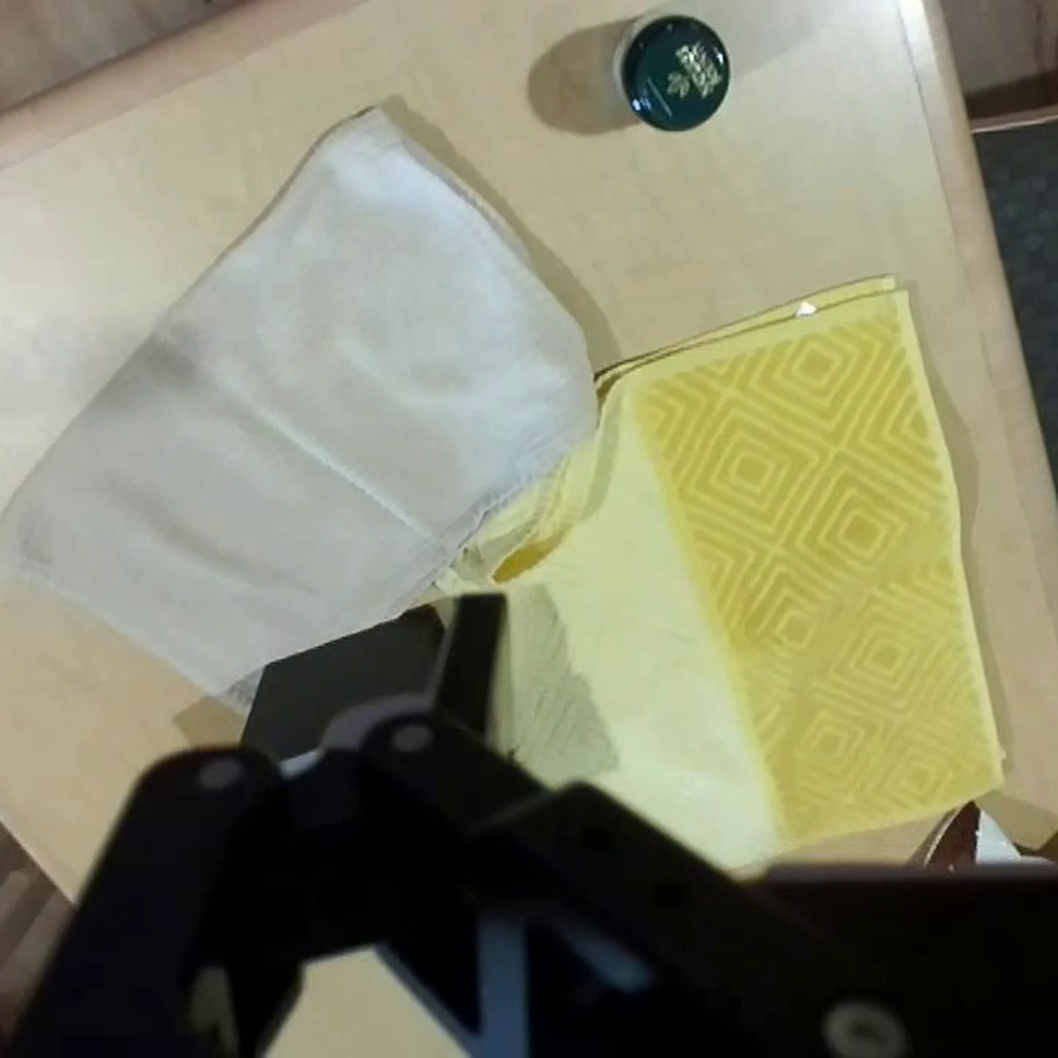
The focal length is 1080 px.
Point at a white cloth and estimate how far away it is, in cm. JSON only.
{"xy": [347, 398], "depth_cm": 62.7}
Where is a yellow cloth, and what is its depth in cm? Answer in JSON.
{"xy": [726, 567], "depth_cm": 69.4}
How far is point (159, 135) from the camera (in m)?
0.563
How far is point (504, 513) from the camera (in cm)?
65.7
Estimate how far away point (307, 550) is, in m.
0.669
